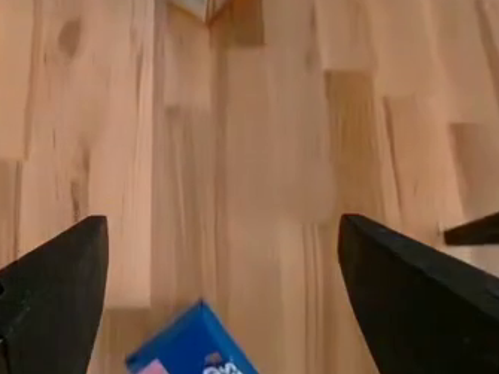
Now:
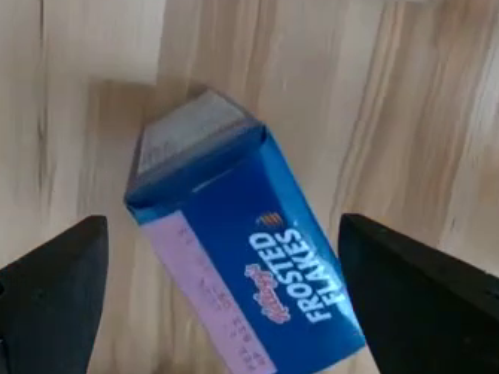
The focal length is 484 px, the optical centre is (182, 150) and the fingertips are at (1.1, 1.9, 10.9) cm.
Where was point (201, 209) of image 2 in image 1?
[170, 356]
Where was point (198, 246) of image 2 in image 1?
out of view
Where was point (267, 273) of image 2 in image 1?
out of view
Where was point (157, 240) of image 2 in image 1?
out of view
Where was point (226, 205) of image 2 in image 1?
[185, 351]
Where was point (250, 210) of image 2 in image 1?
[200, 353]
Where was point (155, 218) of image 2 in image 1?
[142, 367]
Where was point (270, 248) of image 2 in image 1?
out of view
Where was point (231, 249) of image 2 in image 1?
out of view
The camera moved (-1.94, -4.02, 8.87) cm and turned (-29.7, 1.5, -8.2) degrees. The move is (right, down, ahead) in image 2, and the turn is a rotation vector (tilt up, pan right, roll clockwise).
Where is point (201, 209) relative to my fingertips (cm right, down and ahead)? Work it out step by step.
Same point in image 1: (170, 356)
Lens distortion: small
Corrected for the turn = (170, 356) rotated by (29.7, -1.5, 8.2) degrees = (149, 90)
Shift in y = 90 - 209 = -119 px
Pixels from centre = 90 - 150 = -60 px
Depth = (focal length * move down - pixels from centre * move ahead) / shift = (484 * (-4.02) - (-60) * 8.87) / (-119) = (-1945.68 - (-532.2)) / (-119) = -1413.48 / (-119) = 11.9 cm
Right of the camera = (x - centre x) * depth / focal length = (201 - 182) * 11.9 / 484 = 0.5 cm
Down from the camera = (y - centre y) * depth / focal length = (209 - 150) * 11.9 / 484 = 1.5 cm
Offset = (right, down, depth) - fingertips = (0.5, 1.5, 11.9) - (1.1, 1.9, 10.9) = (-0.6, -0.4, 1.0) cm
Between the fingers? maybe
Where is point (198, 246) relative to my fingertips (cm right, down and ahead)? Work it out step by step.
Same point in image 1: out of view, so can't triangulate
Estimated depth ≈ 12.3 cm
Right of the camera = (x - centre x) * depth / focal length = (198 - 182) * 12.3 / 484 = 0.4 cm
Down from the camera = (y - centre y) * depth / focal length = (246 - 150) * 12.3 / 484 = 2.4 cm
Offset = (right, down, depth) - fingertips = (0.4, 2.4, 12.3) - (1.1, 1.9, 10.9) = (-0.7, 0.5, 1.4) cm
Between the fingers? maybe
